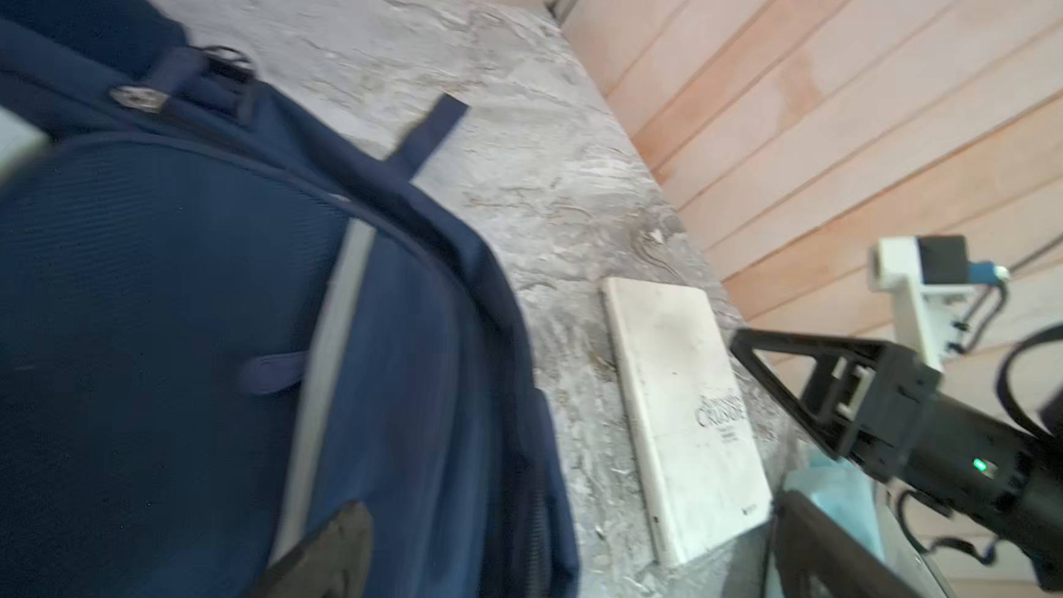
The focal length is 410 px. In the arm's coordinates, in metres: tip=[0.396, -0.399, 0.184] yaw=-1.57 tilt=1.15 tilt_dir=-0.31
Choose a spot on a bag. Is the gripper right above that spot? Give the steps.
Bag: at (221, 258)
Where the gripper would land: (424, 543)
Gap right in the image ~ -0.100 m
Gap up in the image ~ 0.095 m
Image right, in the arm's axes = (cos(yaw), sin(yaw)) = (cos(-1.57), sin(-1.57)) = (0.001, -1.000)
Image up, in the arm's axes = (-sin(yaw), cos(yaw)) = (1.000, 0.001)
Move = gap right * image right + gap up * image up = -0.100 * (0.001, -1.000) + 0.095 * (1.000, 0.001) = (0.095, 0.100) m
Goal = tip + move = (0.396, -0.399) + (0.095, 0.100) = (0.491, -0.299) m
Length of the move = sqrt(0.095**2 + 0.100**2) = 0.138 m
Lined up (within 0.02 m)? 0.138 >= 0.02, so no
